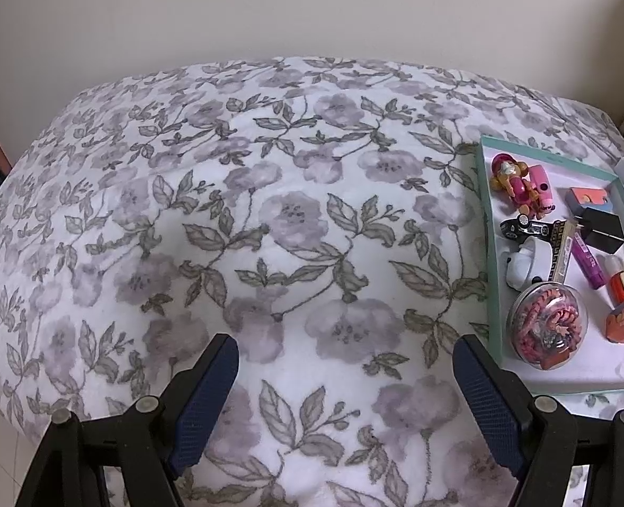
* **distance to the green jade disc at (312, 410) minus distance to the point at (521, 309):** Not in this picture.
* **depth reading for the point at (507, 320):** 0.222 m.
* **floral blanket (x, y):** (239, 233)
